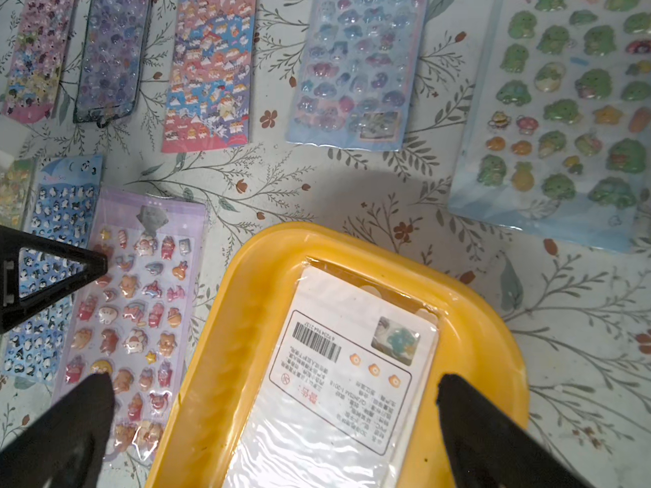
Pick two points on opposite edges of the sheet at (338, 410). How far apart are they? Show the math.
Actual size ≈ 10.1 cm
Edge pixels: (260, 385), (410, 433)
Apparent size = √((410 − 260)² + (433 − 385)²) = 157 px
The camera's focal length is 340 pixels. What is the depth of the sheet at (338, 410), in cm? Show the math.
Depth = focal length × actual size / apparent size = 340 × 10.1 / 157 = 21.9 cm
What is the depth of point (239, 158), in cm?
30.1
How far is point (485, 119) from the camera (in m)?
0.234
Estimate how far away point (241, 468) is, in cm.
23.4
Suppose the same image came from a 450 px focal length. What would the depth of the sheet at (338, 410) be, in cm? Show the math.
Depth = focal length × actual size / apparent size = 450 × 10.1 / 157 = 28.9 cm
